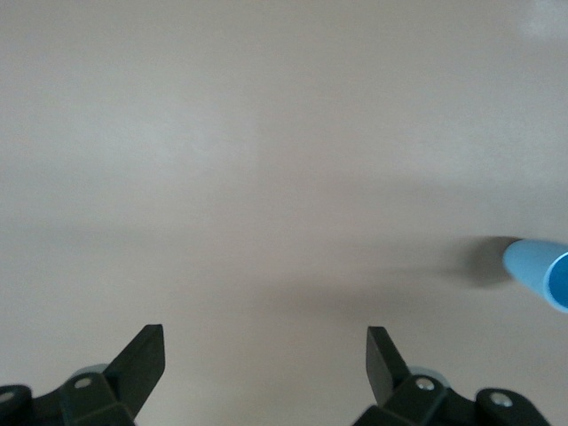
fingers to the blue cup how far
Answer in millimetres. Digits only.
Answer: 408
